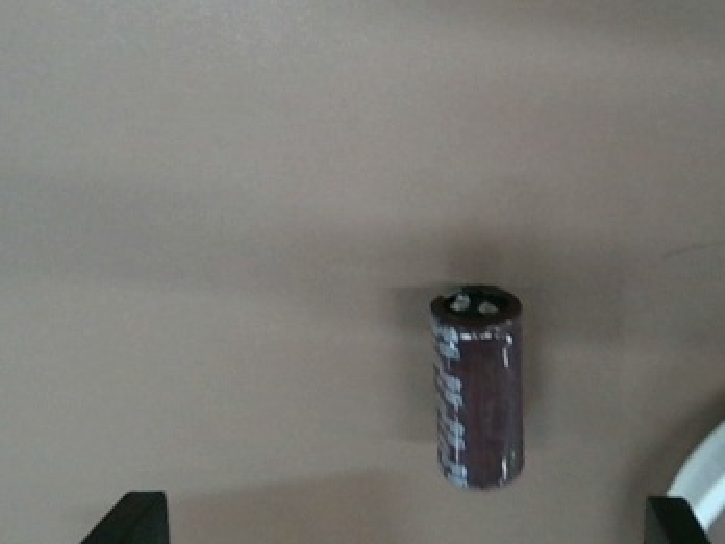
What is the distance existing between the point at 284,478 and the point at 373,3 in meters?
0.177

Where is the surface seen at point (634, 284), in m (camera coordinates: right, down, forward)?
(0.091, 0.004, 0.262)

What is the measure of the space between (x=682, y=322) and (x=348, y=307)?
114 millimetres

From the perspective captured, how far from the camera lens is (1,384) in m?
0.313

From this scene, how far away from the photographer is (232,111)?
0.259 metres

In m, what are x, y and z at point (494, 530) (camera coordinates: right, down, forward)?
(0.051, 0.098, 0.309)

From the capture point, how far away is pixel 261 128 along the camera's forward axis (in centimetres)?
26.0

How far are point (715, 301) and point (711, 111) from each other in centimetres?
6.5

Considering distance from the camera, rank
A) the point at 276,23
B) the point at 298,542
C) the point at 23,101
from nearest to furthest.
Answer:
the point at 276,23
the point at 23,101
the point at 298,542

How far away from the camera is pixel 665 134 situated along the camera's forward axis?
241 millimetres

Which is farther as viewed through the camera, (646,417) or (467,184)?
(646,417)

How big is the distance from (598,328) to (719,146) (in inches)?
2.85

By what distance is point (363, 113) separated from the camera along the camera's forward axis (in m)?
0.253

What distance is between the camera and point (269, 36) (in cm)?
24.8

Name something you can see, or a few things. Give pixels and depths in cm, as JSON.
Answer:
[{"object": "capacitor", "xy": [478, 386], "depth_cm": 25.4}]

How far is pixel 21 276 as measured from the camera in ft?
0.963

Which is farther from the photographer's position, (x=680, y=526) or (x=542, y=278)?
(x=542, y=278)

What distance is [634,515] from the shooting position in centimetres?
29.7
